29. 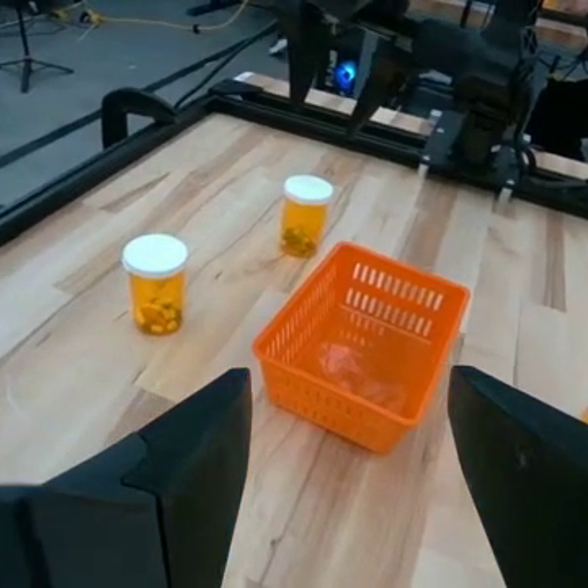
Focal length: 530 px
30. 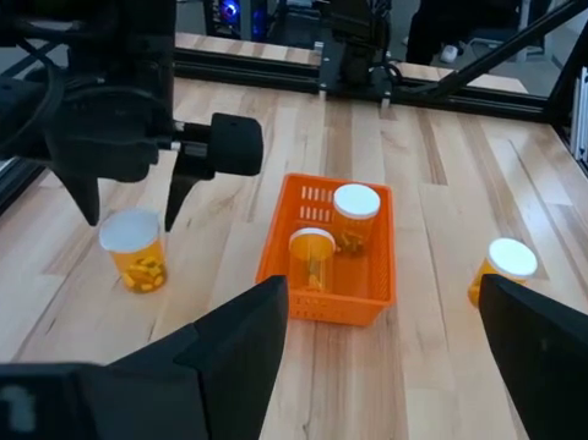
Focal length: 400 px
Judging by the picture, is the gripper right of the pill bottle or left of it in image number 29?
right
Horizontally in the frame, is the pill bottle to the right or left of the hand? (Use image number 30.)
left
